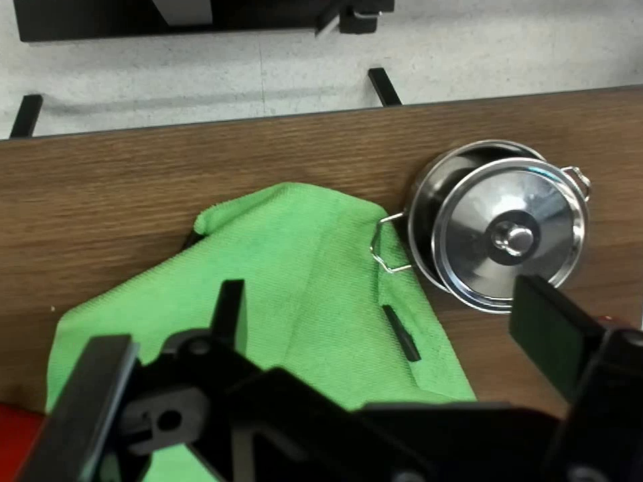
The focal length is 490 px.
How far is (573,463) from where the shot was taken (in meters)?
0.074

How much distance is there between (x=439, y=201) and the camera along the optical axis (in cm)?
30.4

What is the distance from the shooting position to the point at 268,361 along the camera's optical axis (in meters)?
0.343

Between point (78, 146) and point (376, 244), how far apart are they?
197 mm

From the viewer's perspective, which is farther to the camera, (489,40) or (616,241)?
(489,40)

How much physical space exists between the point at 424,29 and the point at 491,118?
0.746 meters

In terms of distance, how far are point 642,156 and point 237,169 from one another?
0.278 metres

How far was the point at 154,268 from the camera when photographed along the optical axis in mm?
310

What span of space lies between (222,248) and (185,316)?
0.177 feet

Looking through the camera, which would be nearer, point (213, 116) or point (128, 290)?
point (128, 290)

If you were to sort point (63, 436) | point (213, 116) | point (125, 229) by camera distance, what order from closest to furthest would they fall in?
1. point (63, 436)
2. point (125, 229)
3. point (213, 116)

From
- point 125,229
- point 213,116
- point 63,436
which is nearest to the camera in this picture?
point 63,436

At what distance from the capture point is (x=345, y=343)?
1.142 ft

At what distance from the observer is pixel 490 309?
32.1cm

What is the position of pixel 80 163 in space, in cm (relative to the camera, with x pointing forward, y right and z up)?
(29.2, -14.6, 4.7)

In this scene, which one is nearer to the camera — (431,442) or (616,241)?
(431,442)

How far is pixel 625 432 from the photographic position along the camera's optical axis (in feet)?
0.274

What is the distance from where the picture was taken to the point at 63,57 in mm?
891

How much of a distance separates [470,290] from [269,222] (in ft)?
0.441

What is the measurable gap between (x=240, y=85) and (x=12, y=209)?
72.0cm

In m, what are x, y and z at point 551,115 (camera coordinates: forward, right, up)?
(0.334, 0.152, 0.083)

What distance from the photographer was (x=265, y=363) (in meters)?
0.343

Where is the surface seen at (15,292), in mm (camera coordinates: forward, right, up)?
(301, -193, -32)
